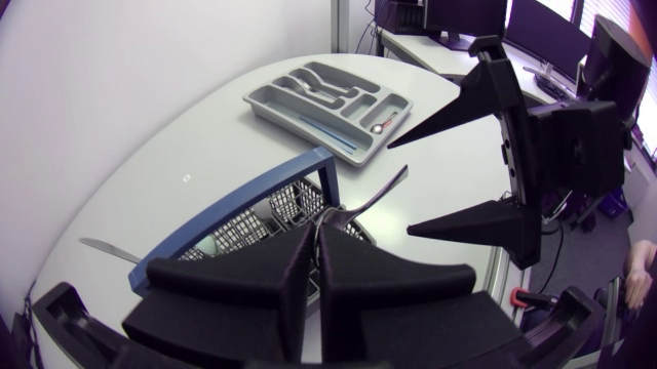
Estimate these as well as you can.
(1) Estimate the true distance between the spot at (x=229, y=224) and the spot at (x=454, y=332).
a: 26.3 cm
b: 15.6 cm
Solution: a
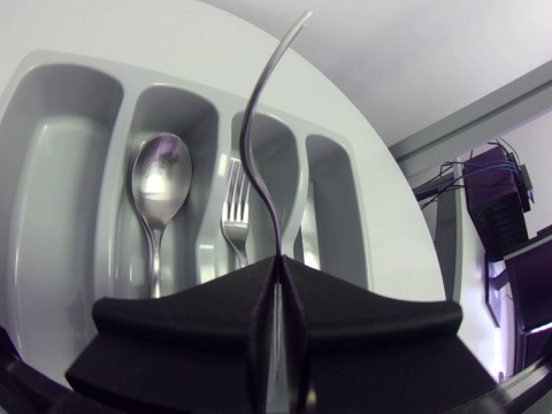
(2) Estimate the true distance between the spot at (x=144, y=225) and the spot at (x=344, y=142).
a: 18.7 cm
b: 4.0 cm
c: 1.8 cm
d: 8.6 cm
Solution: a
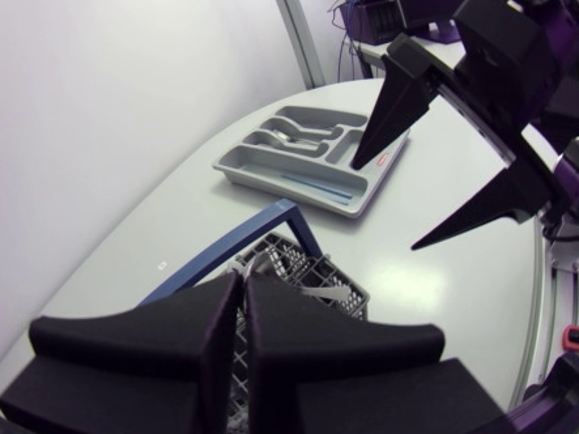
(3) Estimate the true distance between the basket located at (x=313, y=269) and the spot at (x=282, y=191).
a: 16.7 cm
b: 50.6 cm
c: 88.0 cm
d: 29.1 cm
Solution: d
